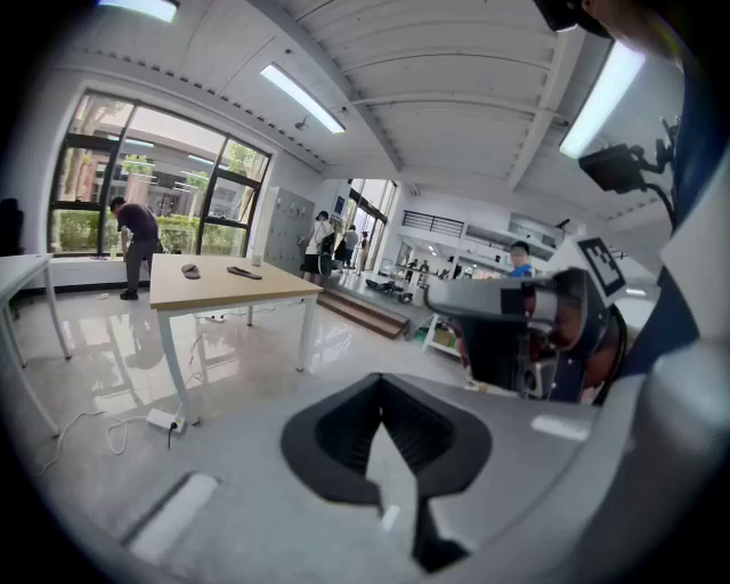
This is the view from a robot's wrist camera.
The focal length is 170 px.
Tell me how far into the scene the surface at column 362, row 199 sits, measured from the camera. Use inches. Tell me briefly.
The distance between the lens and the surface at column 362, row 199 is 209.0 inches.
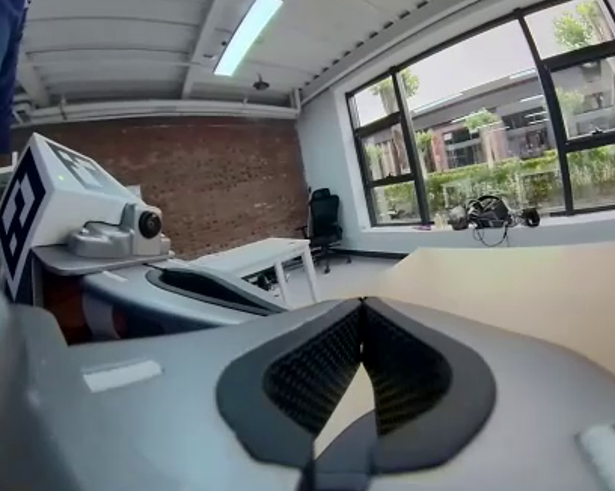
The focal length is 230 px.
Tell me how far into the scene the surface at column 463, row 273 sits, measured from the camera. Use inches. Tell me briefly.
The distance between the lens and the surface at column 463, row 273 is 22.8 inches.
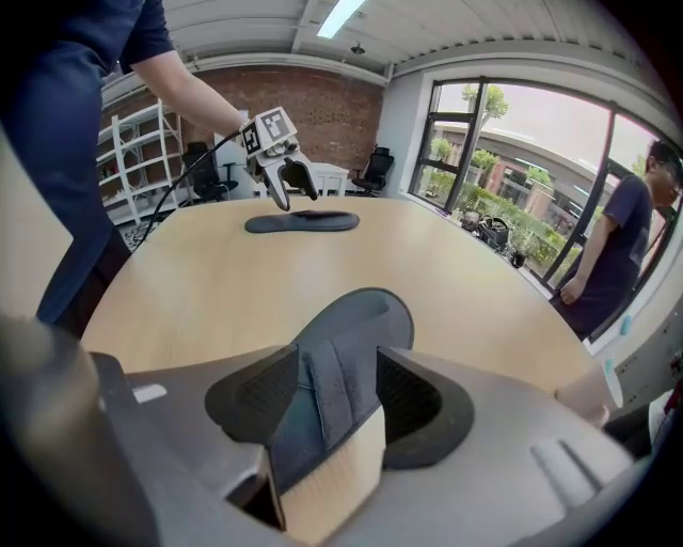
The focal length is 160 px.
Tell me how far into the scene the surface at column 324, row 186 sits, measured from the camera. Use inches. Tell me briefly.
The distance between the lens and the surface at column 324, row 186 is 72.0 inches.
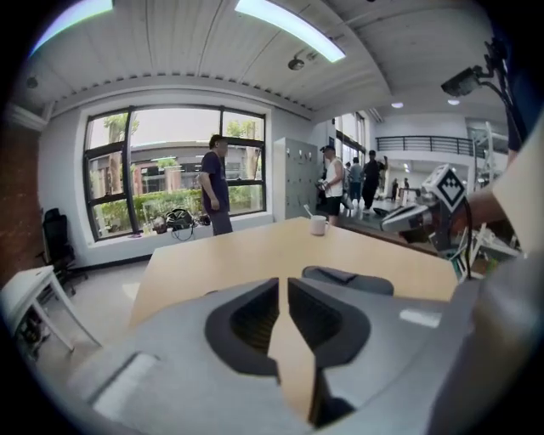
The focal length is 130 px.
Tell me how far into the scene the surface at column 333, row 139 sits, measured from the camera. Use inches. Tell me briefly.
The distance between the lens and the surface at column 333, row 139 is 131.8 inches.
